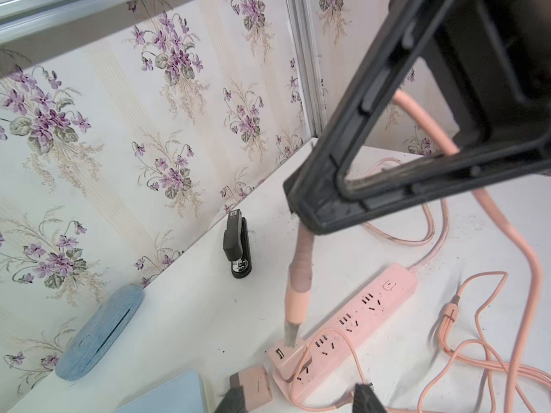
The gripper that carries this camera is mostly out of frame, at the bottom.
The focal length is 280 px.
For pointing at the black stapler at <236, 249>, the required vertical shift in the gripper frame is down.
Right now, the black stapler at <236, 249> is 387 millimeters from the gripper tips.
